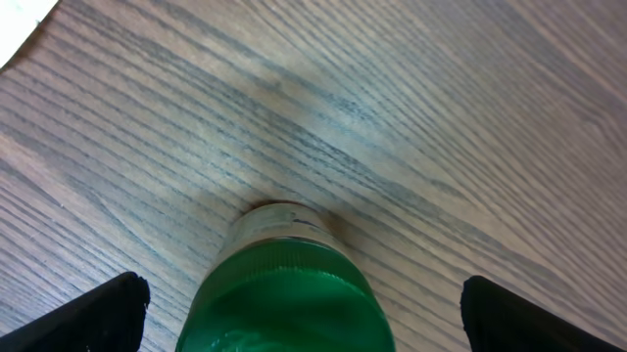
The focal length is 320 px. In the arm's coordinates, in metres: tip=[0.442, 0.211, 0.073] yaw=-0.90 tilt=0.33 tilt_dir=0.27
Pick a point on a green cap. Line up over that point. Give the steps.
Green cap: at (284, 299)
Going straight down, the gripper lands at: (310, 291)
Gap right in the picture ≈ -0.008 m
Gap up in the picture ≈ 0.005 m, ignoring height (the point only appears below the landing spot because of the viewpoint)
Picture right, in the arm's axes = (cos(yaw), sin(yaw)) = (cos(-0.90), sin(-0.90)) = (0.622, -0.783)
Picture up, in the arm's axes = (-sin(yaw), cos(yaw)) = (0.783, 0.622)
Move = gap right · picture right + gap up · picture up = -0.008 · (0.622, -0.783) + 0.005 · (0.783, 0.622) = (-0.001, 0.009) m
Target = tip + move = (0.442, 0.211) + (-0.001, 0.009) = (0.441, 0.220) m
Distance to move = √((-0.001)² + 0.009²) = 0.009 m
Lined up before the move (within 0.02 m)? 0.009 < 0.02, so yes
